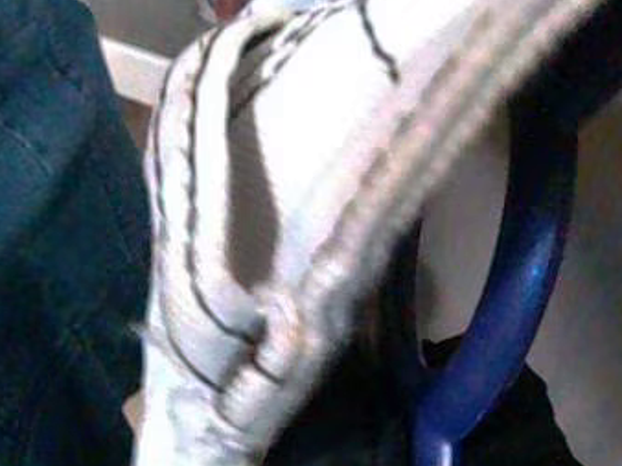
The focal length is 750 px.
Query: So how far away from us is the surface at (197, 326) in this picture? Use inches. Round it. Say it as you would aloud.
Result: Three inches.
Query: So how far away from us is the surface at (278, 39) in this picture? Use inches. Round it. Say it as you would aloud.
Result: Three inches.
Query: So how far away from us is the surface at (409, 395) in this picture? Use inches. Round it. Say it as you would aloud.
Result: Three inches.
Query: Would you say the surface at (505, 280) lies more than 1 inch from where the camera is? Write 1 for yes and 0 for no.
Result: 1
